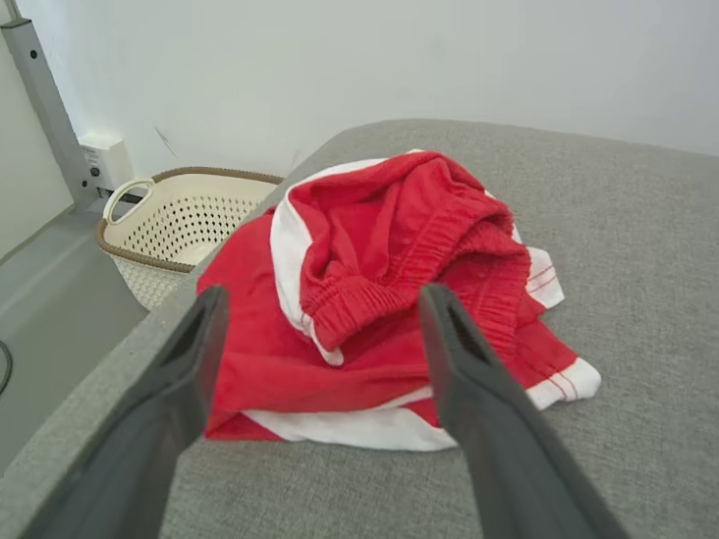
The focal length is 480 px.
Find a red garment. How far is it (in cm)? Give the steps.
Location: (390, 225)
Endpoints: (317, 175), (418, 448)
Size in the image = √((418 − 317)² + (448 − 175)²) = 291 px
Physical size ≈ 11.2 cm
Distance from the camera = focal length × physical size / size in the image = 480 × 11.2 / 291 = 18.5 cm
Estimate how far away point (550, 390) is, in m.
0.165
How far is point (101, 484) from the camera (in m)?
0.062
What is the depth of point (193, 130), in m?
0.749
